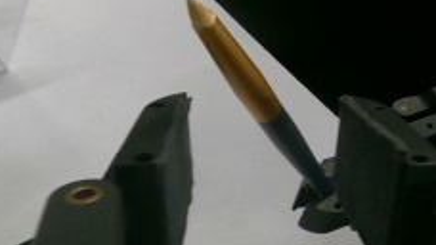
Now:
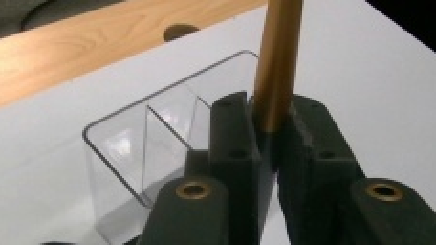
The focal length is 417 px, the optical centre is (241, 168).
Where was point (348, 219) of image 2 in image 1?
on the gripper
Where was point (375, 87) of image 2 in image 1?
[159, 17]
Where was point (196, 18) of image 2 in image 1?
out of view
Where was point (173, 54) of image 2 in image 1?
out of view
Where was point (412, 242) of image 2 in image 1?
on the gripper
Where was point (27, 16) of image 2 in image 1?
out of view
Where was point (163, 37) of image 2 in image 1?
out of view
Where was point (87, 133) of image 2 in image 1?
out of view
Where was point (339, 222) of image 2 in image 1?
on the gripper
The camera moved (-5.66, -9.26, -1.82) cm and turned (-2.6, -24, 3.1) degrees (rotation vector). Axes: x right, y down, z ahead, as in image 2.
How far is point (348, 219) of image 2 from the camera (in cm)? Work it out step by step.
In image 1: it moves with the camera, so can't triangulate
Depth: about 8.0 cm
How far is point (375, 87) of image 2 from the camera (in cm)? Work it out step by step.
In image 1: (159, 17)
Lens distortion: small
Without the rotation = (159, 17) rotated by (2.6, 24, -3.1) degrees = (327, -5)
Shift in y = -5 - 87 = -92 px
Pixels from centre = -5 - 168 = -173 px
Depth = (focal length * move down - pixels from centre * move ahead) / shift = (417 * (-9.26) - (-173) * (-1.82)) / (-92) = (-3861.42 - 314.86) / (-92) = -4176.28 / (-92) = 45.4 cm
